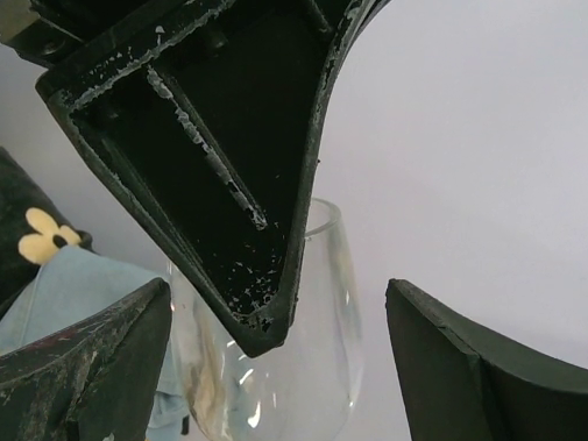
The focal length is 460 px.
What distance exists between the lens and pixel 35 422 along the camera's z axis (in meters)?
0.068

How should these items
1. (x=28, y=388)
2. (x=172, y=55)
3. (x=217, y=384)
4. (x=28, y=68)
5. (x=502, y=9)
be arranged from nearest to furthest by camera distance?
(x=28, y=388) < (x=172, y=55) < (x=217, y=384) < (x=502, y=9) < (x=28, y=68)

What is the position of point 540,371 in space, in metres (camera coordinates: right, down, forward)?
(0.041, 0.025, 0.076)

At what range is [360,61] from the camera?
63.0 centimetres

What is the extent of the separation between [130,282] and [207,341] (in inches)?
17.87

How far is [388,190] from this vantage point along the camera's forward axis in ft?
2.126

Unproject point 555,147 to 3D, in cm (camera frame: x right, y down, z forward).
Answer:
(35.5, -9.9, 61.5)

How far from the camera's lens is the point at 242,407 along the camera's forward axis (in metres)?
0.137

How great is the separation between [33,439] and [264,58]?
8.8 cm

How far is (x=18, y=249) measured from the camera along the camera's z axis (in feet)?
1.648

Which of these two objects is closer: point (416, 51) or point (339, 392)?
point (339, 392)

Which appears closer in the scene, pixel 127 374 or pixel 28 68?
pixel 127 374

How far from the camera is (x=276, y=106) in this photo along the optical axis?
11.0 centimetres

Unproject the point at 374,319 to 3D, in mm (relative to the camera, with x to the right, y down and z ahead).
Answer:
(119, 147, 676)

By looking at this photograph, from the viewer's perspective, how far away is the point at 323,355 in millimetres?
143

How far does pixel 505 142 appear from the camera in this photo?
0.622 meters

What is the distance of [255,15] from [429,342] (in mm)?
86

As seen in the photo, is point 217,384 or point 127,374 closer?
point 127,374

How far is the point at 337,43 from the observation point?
0.104m

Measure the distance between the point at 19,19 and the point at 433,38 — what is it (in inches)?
24.27

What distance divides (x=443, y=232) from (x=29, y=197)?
549mm

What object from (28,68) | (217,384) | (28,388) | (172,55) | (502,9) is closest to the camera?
(28,388)

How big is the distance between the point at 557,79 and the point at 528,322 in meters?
0.338
